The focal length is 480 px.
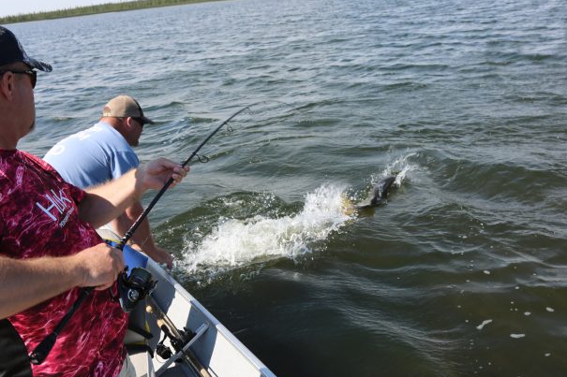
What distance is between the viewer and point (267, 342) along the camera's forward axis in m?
4.82

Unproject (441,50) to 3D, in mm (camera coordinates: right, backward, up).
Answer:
(6067, -18299, 5317)

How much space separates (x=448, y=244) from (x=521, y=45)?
544 inches

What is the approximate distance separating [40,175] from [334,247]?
15.6 feet

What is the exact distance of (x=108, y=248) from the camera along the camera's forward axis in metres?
1.84

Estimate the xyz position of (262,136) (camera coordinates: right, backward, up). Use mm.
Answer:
(-479, -11209, 1227)

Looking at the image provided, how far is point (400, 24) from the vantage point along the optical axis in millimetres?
27182

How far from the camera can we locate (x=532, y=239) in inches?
232

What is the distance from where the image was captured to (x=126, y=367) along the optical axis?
7.91 ft

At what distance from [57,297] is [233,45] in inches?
1010

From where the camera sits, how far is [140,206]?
179 inches

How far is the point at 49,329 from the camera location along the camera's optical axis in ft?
6.05

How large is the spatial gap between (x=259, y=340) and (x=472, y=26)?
22.3 m

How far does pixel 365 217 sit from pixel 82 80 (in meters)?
17.5

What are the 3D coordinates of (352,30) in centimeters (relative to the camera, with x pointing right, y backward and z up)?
(390, -2683, 891)

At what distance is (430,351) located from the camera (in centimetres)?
449

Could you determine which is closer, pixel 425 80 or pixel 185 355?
pixel 185 355

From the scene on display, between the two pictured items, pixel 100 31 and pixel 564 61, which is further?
pixel 100 31

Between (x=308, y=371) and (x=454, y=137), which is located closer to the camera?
(x=308, y=371)

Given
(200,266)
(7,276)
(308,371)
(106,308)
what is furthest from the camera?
(200,266)

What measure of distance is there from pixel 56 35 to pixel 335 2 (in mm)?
30348

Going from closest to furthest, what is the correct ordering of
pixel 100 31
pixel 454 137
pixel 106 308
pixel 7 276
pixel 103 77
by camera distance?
pixel 7 276, pixel 106 308, pixel 454 137, pixel 103 77, pixel 100 31

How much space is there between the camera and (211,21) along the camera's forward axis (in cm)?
4514
